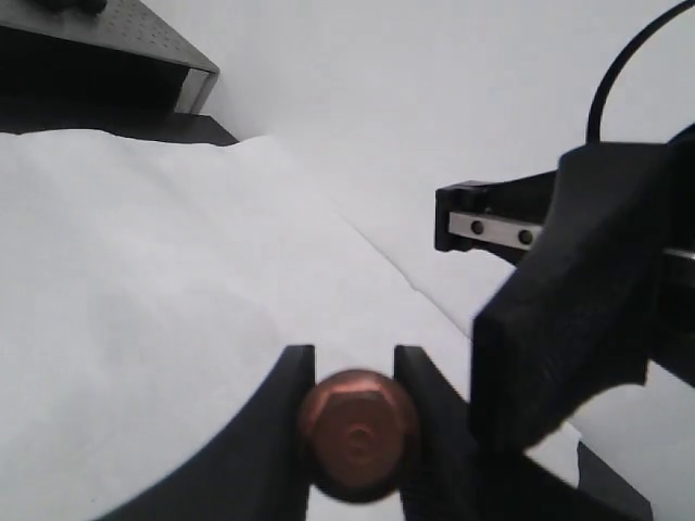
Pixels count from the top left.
[request] Camera-to-copper bolt at pixel 357,433 range? Report lengths in cm. Roughly is fine. Leave out the unit.
[reply] 9
[request] Nearer to camera: pixel 275,450, or pixel 675,359?
[reply] pixel 275,450
[request] Estimate the distance between the camera and pixel 73,376. Report lengths in cm. Roughly is fine. Leave out the unit.
[reply] 32
[request] What distance separates pixel 275,450 from the copper bolt at pixel 357,433? Report lengths in cm. Roughly is fine. Leave out the unit.
[reply] 2
[request] In terms of depth, which comes first from the camera: pixel 248,250 or pixel 428,145?
[reply] pixel 248,250
[request] Estimate the camera's range to pixel 135,109. Report lengths in cm. Roughly is fine. Leave out the unit.
[reply] 69
